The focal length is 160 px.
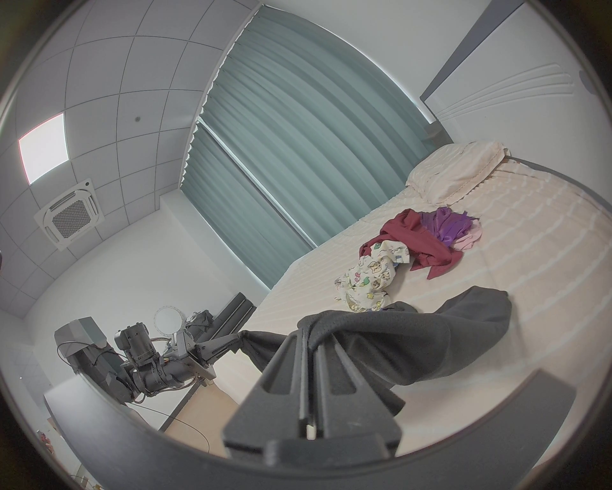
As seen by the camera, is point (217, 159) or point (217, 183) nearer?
point (217, 159)

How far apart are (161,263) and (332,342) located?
348.3cm

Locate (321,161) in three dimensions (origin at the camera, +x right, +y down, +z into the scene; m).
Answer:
(0.160, -0.849, 1.575)

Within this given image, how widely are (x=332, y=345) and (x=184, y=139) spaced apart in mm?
3170

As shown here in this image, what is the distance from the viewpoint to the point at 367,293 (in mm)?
439

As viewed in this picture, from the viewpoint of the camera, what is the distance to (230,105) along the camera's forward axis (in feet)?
5.080

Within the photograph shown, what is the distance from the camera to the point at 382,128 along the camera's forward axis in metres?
1.187

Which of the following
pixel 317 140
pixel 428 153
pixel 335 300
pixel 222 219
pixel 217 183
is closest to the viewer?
pixel 335 300

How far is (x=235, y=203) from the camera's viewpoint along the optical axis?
236.0 cm

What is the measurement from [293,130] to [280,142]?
0.207 meters

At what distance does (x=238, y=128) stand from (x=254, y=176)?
25.54 inches

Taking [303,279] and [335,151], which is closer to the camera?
[303,279]

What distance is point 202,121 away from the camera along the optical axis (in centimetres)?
179.4

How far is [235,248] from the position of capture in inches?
117.52

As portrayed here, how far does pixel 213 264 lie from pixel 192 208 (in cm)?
123.4

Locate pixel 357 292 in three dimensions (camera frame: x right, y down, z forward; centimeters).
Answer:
(15.6, 14.1, 47.2)

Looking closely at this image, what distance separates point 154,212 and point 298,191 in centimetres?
307.7

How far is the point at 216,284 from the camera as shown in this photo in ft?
9.242

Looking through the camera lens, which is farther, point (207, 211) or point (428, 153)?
point (207, 211)

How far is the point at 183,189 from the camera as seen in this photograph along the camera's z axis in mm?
2790

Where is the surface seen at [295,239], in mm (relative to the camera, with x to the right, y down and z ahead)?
(-133, -82, 2237)

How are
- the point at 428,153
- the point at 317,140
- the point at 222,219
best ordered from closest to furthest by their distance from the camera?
the point at 428,153 < the point at 317,140 < the point at 222,219

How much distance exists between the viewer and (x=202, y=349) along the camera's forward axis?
0.746 ft
